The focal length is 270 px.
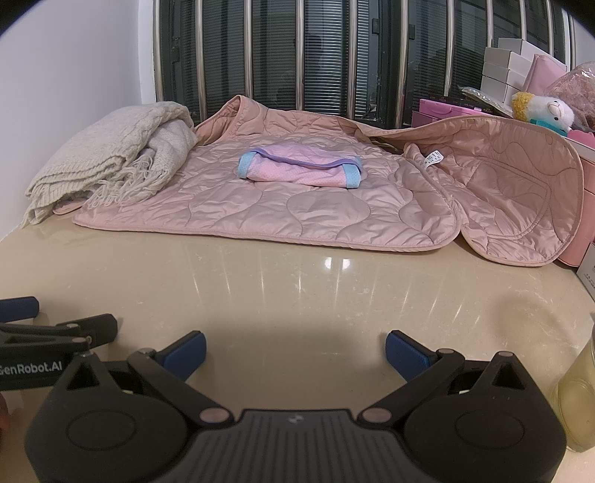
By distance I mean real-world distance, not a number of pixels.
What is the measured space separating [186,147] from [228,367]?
0.409 m

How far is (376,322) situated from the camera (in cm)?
16.8

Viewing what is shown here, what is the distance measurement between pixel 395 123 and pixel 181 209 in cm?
61.4

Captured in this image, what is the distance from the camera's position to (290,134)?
0.611 meters

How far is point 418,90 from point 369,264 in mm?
645

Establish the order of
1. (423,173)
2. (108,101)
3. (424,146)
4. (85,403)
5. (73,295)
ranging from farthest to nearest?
(108,101) → (424,146) → (423,173) → (73,295) → (85,403)

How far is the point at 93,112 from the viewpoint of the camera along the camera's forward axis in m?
0.482

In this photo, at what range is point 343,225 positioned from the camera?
25.4 centimetres

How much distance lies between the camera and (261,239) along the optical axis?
242mm

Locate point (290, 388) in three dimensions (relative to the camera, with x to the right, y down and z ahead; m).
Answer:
(-0.003, 0.061, 0.133)

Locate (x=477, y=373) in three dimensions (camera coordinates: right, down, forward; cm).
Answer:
(6.1, 3.5, 7.3)

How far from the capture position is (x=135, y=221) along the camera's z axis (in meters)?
0.271

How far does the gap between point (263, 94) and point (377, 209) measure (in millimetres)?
565

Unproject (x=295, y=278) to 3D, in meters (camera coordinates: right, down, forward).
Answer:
(-0.001, 0.007, 0.203)

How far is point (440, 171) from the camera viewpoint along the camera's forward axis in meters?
0.401

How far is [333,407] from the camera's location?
0.405 feet

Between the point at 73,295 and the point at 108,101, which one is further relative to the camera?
the point at 108,101

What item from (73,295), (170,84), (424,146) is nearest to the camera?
(73,295)

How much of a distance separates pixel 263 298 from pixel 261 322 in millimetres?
22

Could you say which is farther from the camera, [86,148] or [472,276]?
[86,148]

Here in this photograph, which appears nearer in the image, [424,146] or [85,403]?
[85,403]

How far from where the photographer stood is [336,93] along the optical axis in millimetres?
624
